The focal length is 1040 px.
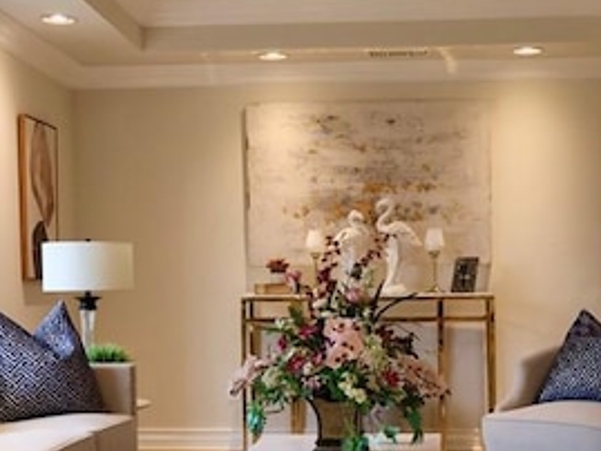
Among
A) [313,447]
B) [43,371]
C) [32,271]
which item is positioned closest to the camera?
[313,447]

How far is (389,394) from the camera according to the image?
3.31 meters

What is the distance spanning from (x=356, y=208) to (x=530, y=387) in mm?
1876

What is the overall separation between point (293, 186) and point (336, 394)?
3169 millimetres

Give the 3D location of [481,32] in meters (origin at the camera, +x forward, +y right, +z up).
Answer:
(5.83, 1.00, 1.06)

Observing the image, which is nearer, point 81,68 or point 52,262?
point 52,262

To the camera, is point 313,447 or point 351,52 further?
point 351,52

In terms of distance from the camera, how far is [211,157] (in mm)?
6535

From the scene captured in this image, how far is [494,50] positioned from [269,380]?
10.8 feet

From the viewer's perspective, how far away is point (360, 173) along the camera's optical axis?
20.9 feet

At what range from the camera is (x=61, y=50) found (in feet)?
19.8

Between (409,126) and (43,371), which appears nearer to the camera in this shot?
(43,371)

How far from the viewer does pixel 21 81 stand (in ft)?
19.0

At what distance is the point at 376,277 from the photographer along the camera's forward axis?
6.26 meters

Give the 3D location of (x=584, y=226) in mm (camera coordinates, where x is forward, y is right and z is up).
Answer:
(6281, 1717, -8)

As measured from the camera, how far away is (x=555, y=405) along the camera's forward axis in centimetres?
469

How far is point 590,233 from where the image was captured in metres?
6.28

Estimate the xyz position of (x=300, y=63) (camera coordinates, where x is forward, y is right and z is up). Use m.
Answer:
(6.40, 0.00, 0.97)

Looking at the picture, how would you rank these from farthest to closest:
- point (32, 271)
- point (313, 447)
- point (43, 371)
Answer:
point (32, 271), point (43, 371), point (313, 447)

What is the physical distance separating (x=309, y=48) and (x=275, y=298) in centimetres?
143

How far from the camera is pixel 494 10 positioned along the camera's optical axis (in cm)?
579

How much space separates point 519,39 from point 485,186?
93 centimetres

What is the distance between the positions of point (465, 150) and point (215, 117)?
1.55 metres
